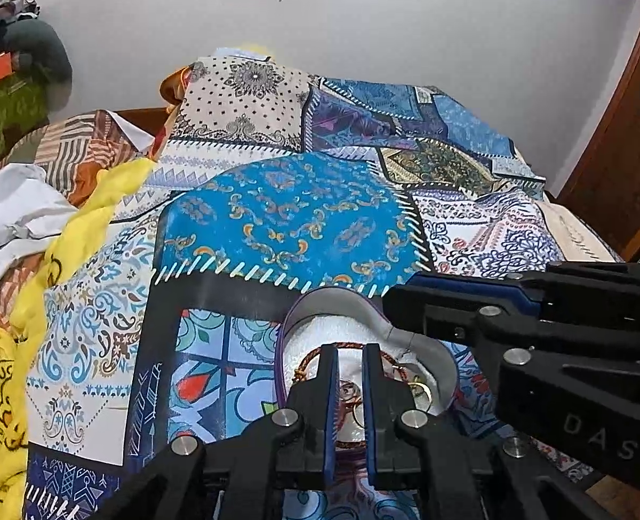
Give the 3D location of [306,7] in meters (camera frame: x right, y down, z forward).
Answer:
(-0.087, -1.036, 1.054)

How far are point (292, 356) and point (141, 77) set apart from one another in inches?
59.44

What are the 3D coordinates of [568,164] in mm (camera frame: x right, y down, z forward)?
(1708, -701, 1735)

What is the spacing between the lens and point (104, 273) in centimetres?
20.0

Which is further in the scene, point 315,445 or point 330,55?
point 330,55

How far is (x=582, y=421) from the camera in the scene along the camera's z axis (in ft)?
0.144

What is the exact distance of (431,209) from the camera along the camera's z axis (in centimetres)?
31.7

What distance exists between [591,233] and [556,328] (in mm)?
458

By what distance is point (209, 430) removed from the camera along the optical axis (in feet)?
0.479

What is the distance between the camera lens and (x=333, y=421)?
0.260ft

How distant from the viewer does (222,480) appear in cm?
6.2

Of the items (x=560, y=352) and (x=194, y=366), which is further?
(x=194, y=366)

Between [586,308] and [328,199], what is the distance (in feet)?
0.795

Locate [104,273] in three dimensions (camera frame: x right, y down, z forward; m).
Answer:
(-0.156, 0.008, 0.200)

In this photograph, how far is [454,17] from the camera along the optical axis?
1.103 m

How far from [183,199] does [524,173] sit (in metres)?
0.649

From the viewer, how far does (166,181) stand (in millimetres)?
419

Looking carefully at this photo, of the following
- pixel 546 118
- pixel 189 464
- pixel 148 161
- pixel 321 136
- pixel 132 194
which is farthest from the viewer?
pixel 546 118

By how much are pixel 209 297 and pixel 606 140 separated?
7.656ft

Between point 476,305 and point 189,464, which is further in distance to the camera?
point 476,305

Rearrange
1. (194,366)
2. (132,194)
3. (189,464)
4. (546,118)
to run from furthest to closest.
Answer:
(546,118)
(132,194)
(194,366)
(189,464)

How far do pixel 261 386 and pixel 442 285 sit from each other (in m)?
0.111

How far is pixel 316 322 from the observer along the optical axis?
187 mm
